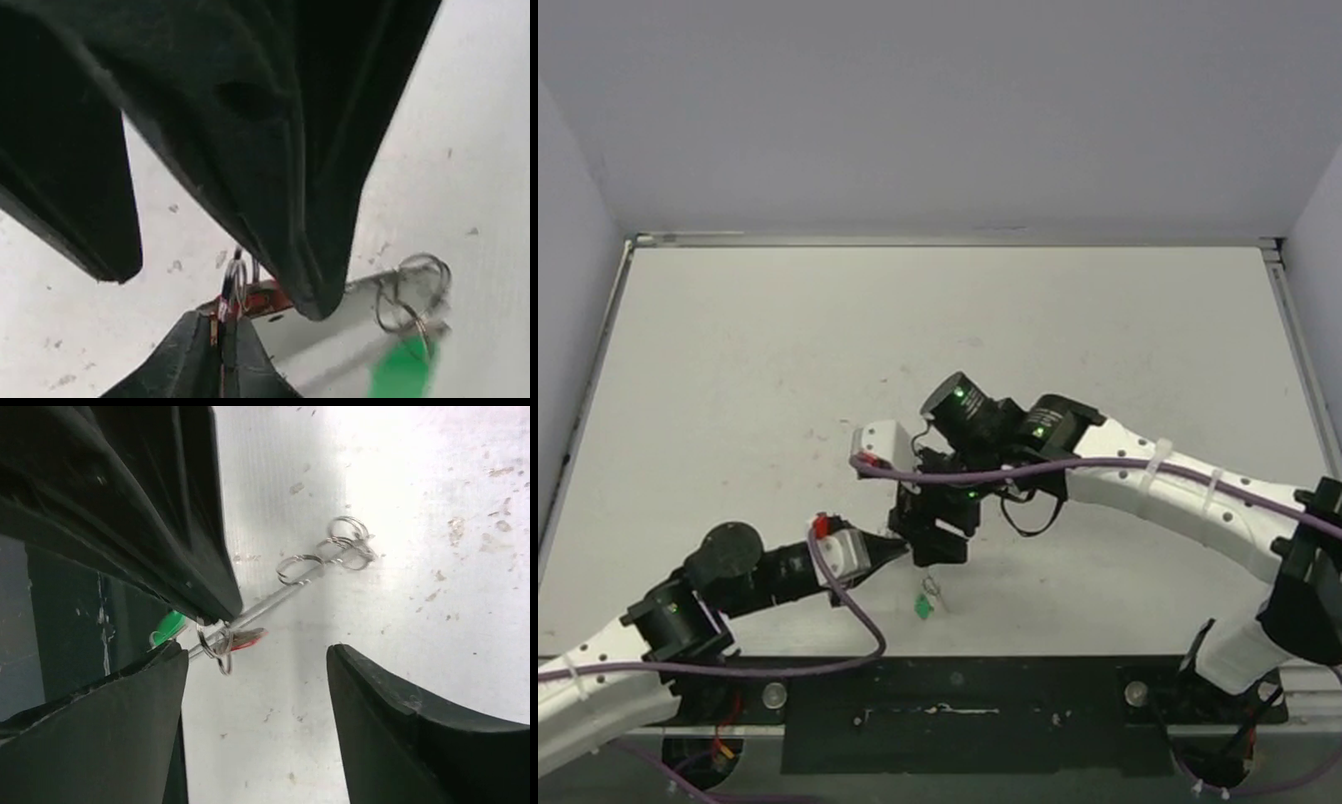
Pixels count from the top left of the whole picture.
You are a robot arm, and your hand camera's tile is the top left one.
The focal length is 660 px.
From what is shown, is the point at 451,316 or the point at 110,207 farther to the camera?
the point at 451,316

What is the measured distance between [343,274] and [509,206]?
216 mm

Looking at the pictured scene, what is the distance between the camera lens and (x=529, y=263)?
31.0 centimetres

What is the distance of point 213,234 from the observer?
1.137 feet

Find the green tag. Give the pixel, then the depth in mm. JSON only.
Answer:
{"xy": [403, 379], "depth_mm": 283}

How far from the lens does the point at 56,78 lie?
0.140 m

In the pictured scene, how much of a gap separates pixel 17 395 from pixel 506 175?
0.880 ft

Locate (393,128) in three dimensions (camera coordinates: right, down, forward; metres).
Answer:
(0.071, -0.038, 0.371)

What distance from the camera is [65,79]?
14.3 centimetres

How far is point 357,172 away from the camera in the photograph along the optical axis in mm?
133

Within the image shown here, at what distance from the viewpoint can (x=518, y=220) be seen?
0.324 meters

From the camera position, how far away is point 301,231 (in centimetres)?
11.4

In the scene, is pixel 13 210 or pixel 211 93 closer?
pixel 211 93

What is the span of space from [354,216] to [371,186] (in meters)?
0.213

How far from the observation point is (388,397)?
11.00 inches

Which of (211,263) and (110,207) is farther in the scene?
(211,263)

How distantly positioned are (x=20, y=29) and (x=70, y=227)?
4.3cm

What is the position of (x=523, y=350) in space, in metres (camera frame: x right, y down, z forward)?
(0.113, 0.066, 0.286)
